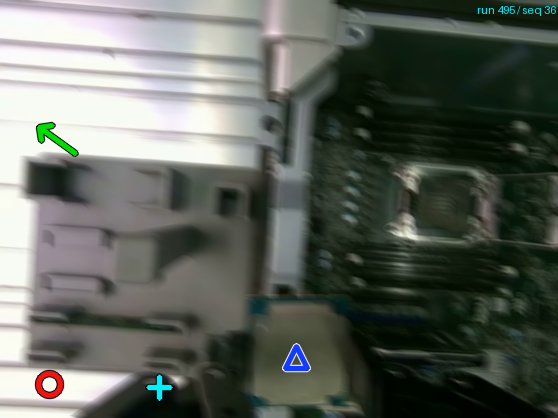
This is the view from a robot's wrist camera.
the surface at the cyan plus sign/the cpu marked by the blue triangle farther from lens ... The cpu marked by the blue triangle
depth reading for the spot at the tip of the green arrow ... 34.0cm
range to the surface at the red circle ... 34.6cm
